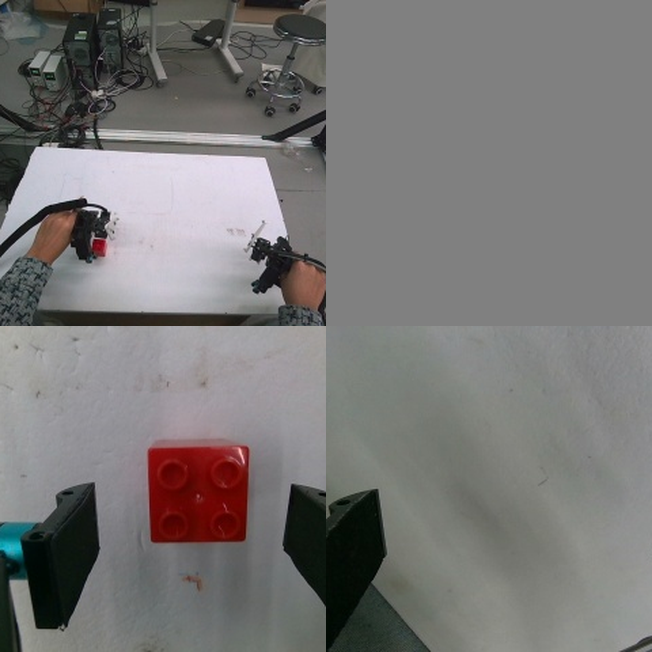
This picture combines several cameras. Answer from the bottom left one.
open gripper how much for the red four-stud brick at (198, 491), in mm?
31 millimetres
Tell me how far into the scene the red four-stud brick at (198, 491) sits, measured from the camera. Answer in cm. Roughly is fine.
9 centimetres
